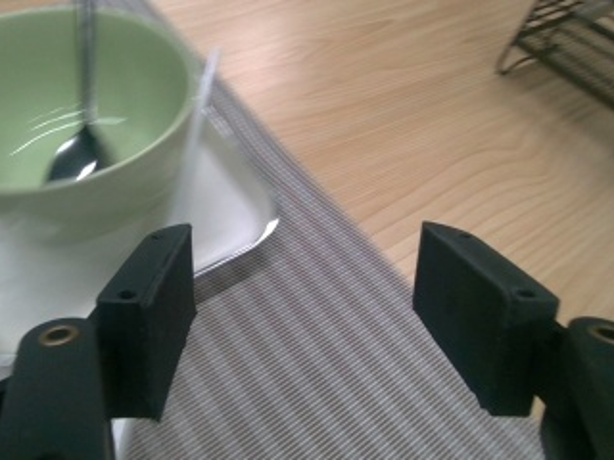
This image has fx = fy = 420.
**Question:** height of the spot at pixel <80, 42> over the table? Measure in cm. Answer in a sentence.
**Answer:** Its height is 5.7 centimeters.

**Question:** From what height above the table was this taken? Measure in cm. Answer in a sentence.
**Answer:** It's 18.5 centimeters up.

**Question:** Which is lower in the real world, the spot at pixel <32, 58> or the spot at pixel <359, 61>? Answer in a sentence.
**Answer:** The spot at pixel <359, 61> is lower.

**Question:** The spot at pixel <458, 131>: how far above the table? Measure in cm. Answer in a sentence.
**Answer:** Its height is 0.0 centimeters.

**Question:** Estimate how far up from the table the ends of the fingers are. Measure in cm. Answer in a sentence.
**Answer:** The tips are 9.0 centimeters up.

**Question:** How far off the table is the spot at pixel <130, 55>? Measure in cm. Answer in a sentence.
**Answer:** Its height is 5.2 centimeters.

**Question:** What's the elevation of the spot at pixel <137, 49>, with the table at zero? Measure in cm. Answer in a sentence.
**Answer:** It's 5.6 centimeters up.

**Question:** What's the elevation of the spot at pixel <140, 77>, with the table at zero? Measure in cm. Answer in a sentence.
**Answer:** Its height is 4.2 centimeters.

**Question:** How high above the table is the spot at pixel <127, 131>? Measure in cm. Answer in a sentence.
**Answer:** Its height is 1.9 centimeters.

